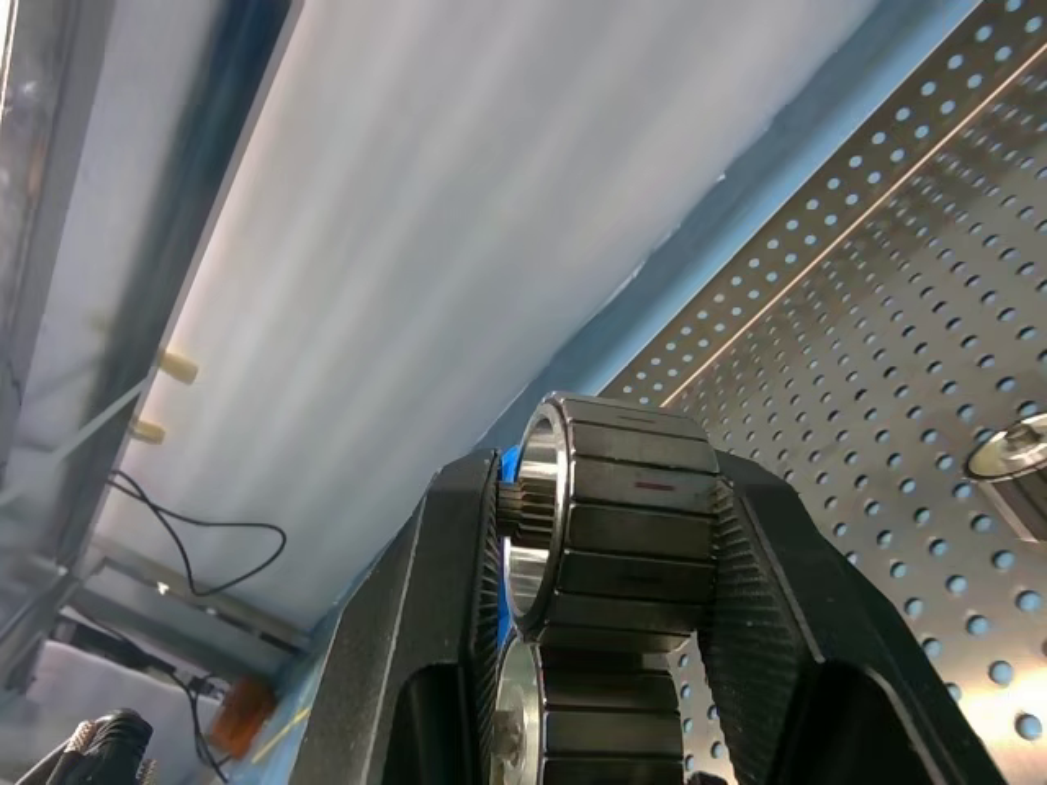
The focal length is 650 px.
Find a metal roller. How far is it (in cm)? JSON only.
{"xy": [606, 514], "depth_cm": 8.1}
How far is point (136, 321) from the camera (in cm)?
69.1
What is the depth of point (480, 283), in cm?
72.0
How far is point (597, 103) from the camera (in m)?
0.595
